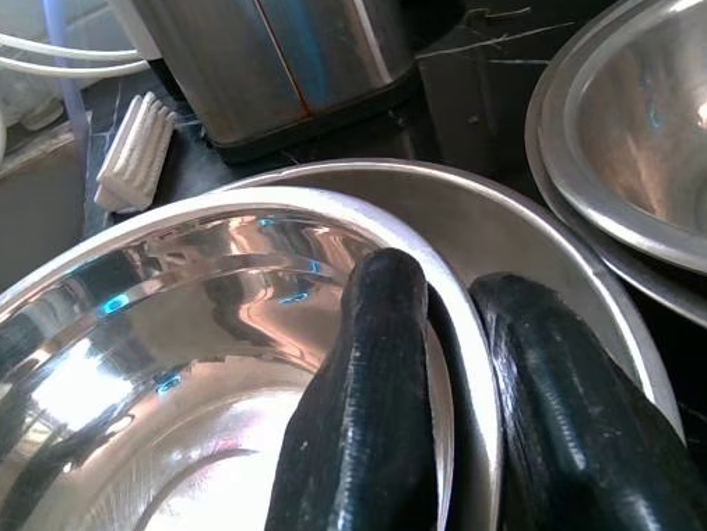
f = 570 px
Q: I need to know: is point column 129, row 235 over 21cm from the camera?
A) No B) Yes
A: A
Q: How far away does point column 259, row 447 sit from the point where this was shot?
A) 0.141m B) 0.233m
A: A
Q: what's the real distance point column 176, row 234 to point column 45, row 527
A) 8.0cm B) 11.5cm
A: A
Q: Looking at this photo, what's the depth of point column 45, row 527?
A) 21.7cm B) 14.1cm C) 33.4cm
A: B
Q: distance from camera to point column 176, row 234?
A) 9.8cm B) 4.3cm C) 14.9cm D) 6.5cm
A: C
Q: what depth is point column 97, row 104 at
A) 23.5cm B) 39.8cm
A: B
